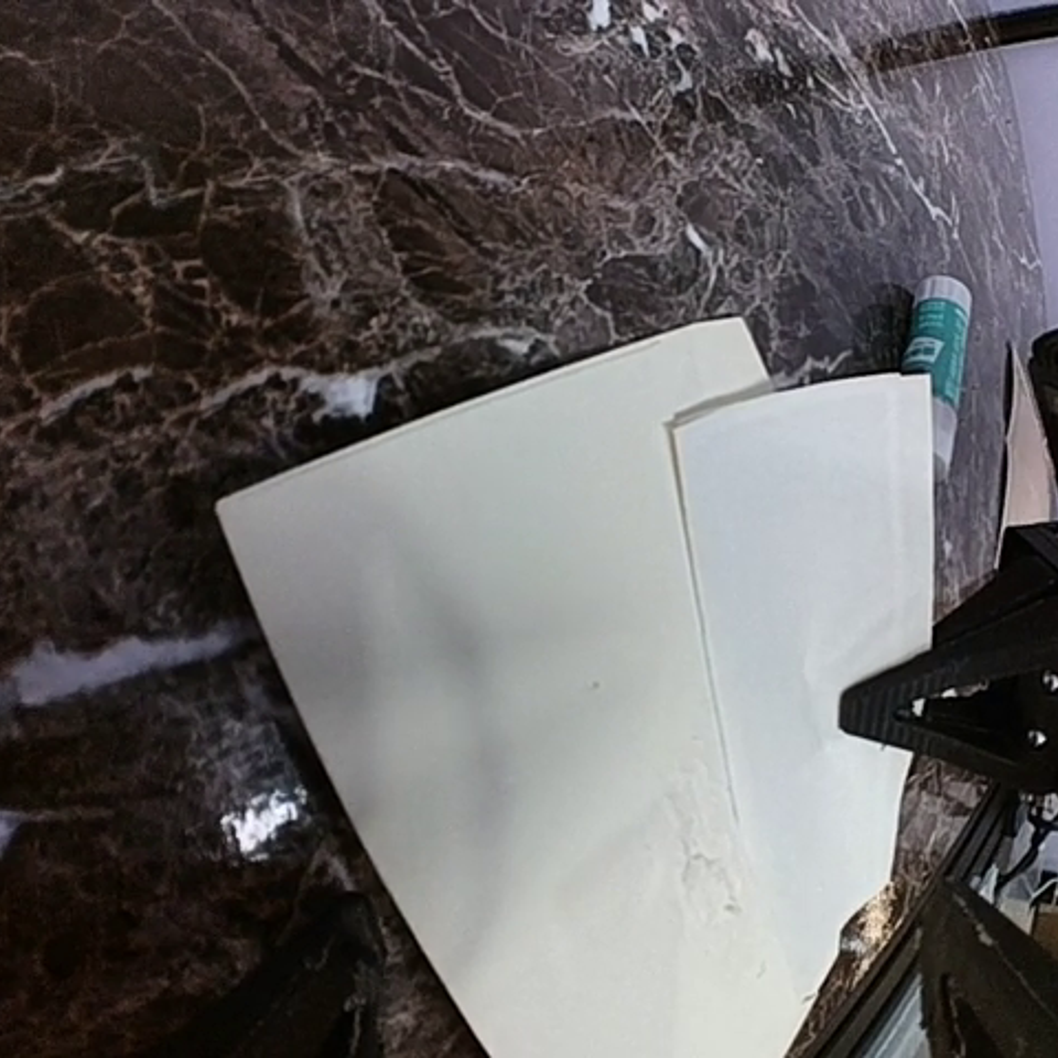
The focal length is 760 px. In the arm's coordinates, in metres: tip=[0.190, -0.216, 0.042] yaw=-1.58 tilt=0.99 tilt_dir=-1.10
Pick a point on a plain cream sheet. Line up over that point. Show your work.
Plain cream sheet: at (470, 583)
Where the gripper would land: (487, 868)
Offset right in the picture: about 0.001 m
Offset up in the picture: about 0.047 m
Picture right, in the arm's axes = (cos(yaw), sin(yaw)) = (cos(-1.58), sin(-1.58)) = (-0.009, -1.000)
Picture up, in the arm's axes = (-sin(yaw), cos(yaw)) = (1.000, -0.009)
Move = offset right * picture right + offset up * picture up = 0.001 * (-0.009, -1.000) + 0.047 * (1.000, -0.009) = (0.047, -0.001) m
Goal = tip + move = (0.190, -0.216) + (0.047, -0.001) = (0.237, -0.217) m
Length of the move = sqrt(0.047^2 + (-0.001)^2) = 0.047 m
Lined up before moving (within 0.02 m)? 0.047 >= 0.02, so no
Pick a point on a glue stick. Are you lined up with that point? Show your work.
Glue stick: at (935, 347)
Where the gripper would land: (487, 868)
Offset right in the picture: about 0.197 m
Offset up in the picture: about 0.116 m
Picture right, in the arm's axes = (cos(yaw), sin(yaw)) = (cos(-1.58), sin(-1.58)) = (-0.009, -1.000)
Picture up, in the arm's axes = (-sin(yaw), cos(yaw)) = (1.000, -0.009)
Move = offset right * picture right + offset up * picture up = 0.197 * (-0.009, -1.000) + 0.116 * (1.000, -0.009) = (0.114, -0.198) m
Goal = tip + move = (0.190, -0.216) + (0.114, -0.198) = (0.304, -0.414) m
Length of the move = sqrt(0.114^2 + (-0.198)^2) = 0.228 m
Lined up (within 0.02 m)? 0.228 >= 0.02, so no
